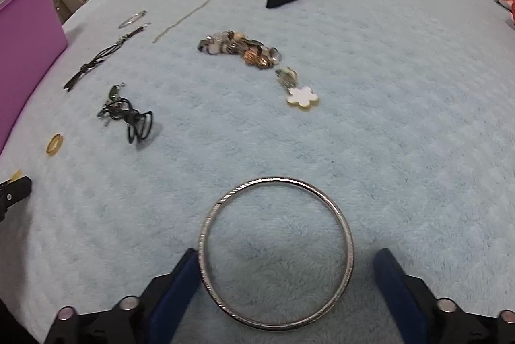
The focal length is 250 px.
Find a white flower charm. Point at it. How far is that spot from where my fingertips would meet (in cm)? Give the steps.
Where the fingertips would meet: at (289, 261), depth ≈ 12.9 cm
White flower charm: at (303, 95), depth ≈ 14.9 cm
Ahead = object depth − fingertip depth = 14.9 − 12.9 = 2.0 cm
Right of the fingertips ≈ 0.9 cm
Down from the fingertips ≈ -9.8 cm
Distance = √(ahead² + right² + down²) = √(2.0² + 0.9² + (-9.8)²) = 10.0 cm
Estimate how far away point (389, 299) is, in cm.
8.7
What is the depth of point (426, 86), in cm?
16.0
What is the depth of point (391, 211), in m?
0.116
